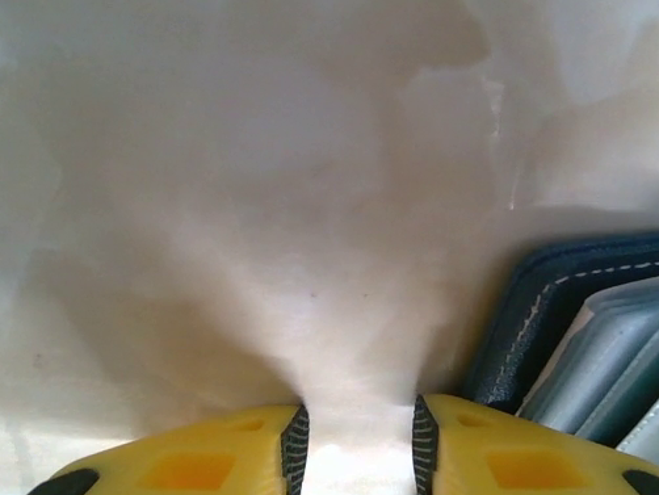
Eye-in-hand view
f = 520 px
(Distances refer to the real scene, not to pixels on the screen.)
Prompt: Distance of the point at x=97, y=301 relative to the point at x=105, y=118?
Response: ~26 millimeters

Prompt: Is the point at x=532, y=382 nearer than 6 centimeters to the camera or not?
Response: no

